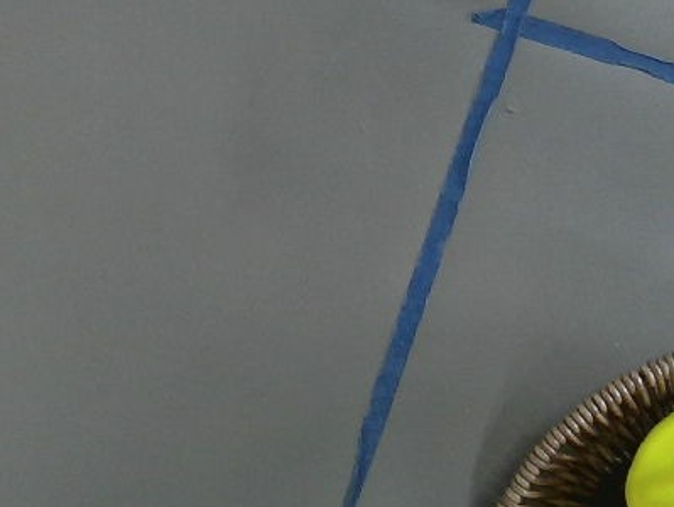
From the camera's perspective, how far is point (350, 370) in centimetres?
34.7

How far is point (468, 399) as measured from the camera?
0.339 meters

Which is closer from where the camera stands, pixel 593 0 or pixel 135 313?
pixel 593 0

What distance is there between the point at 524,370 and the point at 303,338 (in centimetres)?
9.8

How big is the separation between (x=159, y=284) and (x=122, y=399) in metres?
0.054

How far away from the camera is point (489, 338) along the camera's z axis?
0.338 meters

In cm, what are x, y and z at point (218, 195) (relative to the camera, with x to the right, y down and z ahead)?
(-5.2, -2.6, 35.4)

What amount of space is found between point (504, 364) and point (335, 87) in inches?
5.63

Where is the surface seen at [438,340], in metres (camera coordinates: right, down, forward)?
(0.044, 0.038, 0.341)

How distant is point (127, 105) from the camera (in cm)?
35.9

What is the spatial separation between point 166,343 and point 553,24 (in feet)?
0.728

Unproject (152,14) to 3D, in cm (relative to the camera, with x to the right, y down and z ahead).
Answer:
(-8.2, -10.7, 35.7)

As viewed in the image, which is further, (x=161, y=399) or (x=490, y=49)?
(x=161, y=399)

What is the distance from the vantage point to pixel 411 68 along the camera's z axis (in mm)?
341

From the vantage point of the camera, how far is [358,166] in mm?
345

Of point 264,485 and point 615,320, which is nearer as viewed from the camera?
point 615,320

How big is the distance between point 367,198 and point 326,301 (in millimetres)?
49

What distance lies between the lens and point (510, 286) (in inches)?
13.23

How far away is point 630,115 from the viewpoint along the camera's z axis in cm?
32.9

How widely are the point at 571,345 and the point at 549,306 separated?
0.019 meters

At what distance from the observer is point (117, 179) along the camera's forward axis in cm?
36.0
